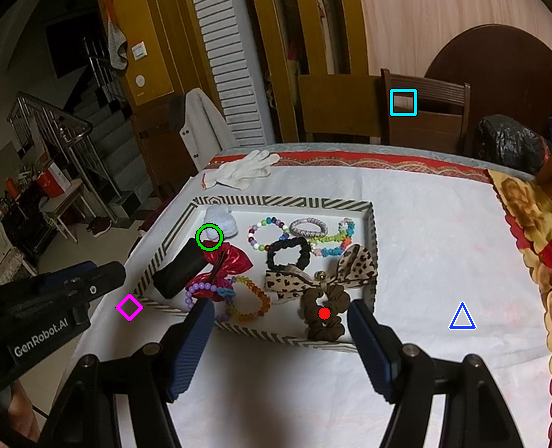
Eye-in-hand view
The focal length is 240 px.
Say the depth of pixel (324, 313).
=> 0.253 m
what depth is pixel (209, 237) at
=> 0.366 m
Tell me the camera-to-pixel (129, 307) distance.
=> 0.326 m
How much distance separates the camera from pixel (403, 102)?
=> 0.851 m
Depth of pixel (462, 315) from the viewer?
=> 0.223 m
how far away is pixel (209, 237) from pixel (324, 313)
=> 0.213 m
